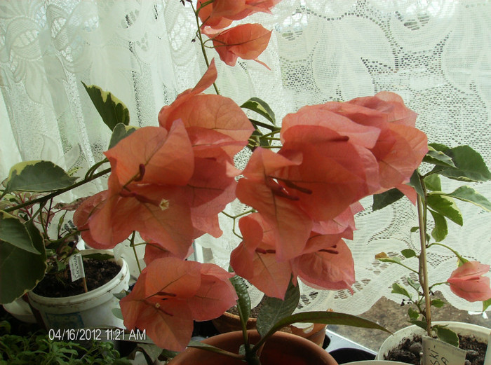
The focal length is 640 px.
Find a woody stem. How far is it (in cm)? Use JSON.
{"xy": [423, 260], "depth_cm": 56.7}
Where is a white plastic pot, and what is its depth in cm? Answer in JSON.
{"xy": [417, 330], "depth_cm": 67.7}
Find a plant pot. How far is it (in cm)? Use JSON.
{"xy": [268, 355], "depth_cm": 53.8}
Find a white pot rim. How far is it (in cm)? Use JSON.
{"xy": [90, 293], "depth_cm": 70.5}
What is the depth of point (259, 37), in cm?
47.0
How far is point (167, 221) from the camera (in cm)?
34.3
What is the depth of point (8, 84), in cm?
78.7
